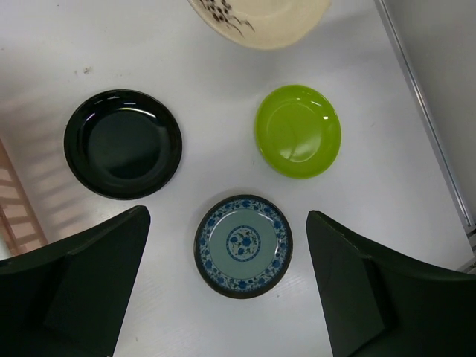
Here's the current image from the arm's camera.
**Ignore everything else; how wide is the patterned plate at (243, 239) (cm)? Leave out the unit.**
14.8

**Does the black plate at (123, 137) fit in 7.6 cm of space side to side? True or false?**
false

**Find the depth of the black plate at (123, 137). Report lengths in cm. Leave out the unit.**
39.9

**depth from camera for the patterned plate at (243, 239)
Report lengths in cm. Leave out the unit.**
43.9

